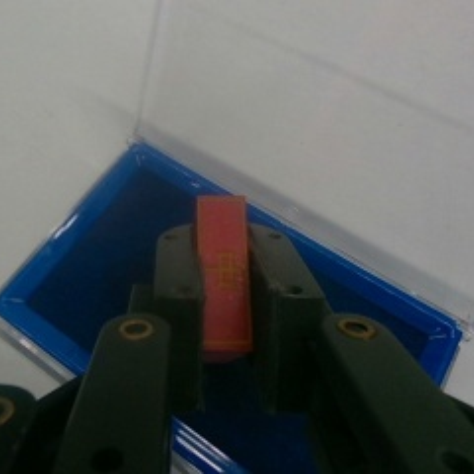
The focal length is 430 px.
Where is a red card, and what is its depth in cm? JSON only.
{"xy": [224, 277], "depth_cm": 9.0}
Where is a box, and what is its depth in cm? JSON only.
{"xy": [89, 259], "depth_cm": 15.0}
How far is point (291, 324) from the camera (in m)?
0.075
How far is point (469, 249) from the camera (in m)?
0.168
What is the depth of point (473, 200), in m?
0.177
